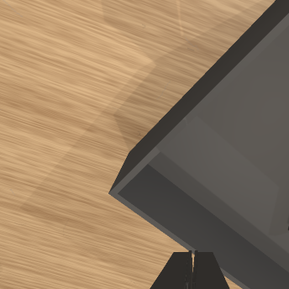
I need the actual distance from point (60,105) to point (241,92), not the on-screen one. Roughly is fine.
10 centimetres

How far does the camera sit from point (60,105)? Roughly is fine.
21 centimetres

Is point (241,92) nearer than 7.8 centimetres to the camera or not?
no

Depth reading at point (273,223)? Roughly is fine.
21 centimetres

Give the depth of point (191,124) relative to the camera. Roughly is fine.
19 centimetres

